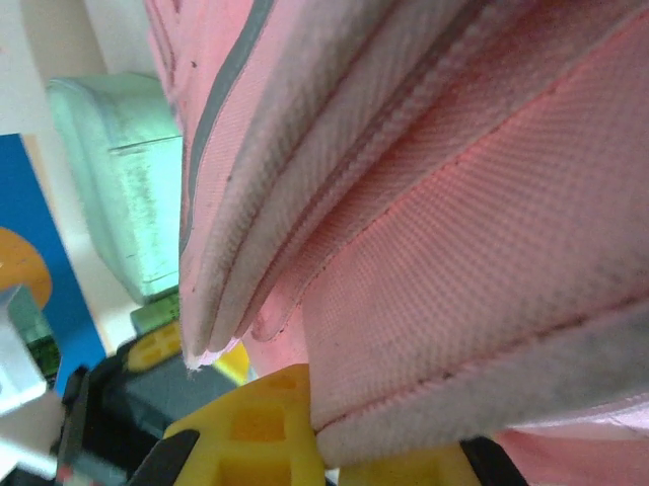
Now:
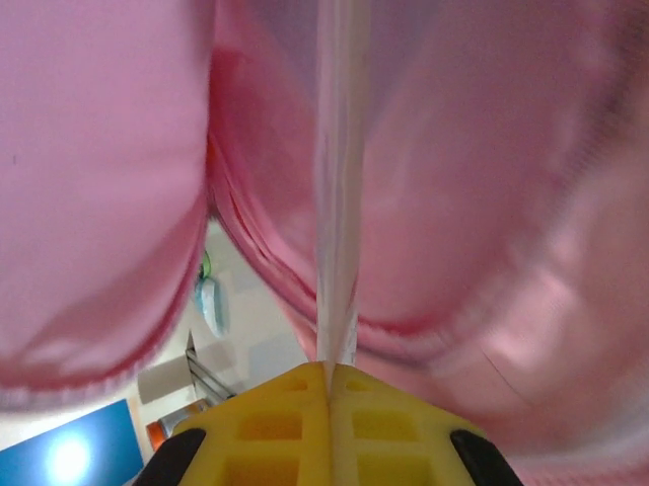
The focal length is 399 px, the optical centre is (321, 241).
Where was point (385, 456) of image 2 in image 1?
moved
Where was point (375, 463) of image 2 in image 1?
moved
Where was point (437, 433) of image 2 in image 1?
on the gripper
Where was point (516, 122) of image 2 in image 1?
out of view
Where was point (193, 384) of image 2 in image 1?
hidden
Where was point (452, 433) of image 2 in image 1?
on the gripper
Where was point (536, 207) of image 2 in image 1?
out of view
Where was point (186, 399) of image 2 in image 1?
hidden
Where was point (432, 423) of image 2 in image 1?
on the gripper
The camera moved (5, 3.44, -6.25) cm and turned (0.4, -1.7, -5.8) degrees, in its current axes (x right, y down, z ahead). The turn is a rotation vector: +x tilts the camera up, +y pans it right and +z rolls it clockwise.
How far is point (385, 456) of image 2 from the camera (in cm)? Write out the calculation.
Same point in image 1: it moved, so can't triangulate
Depth ≈ 6.3 cm
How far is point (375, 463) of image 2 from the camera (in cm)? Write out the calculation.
Same point in image 1: it moved, so can't triangulate
Depth ≈ 6.3 cm
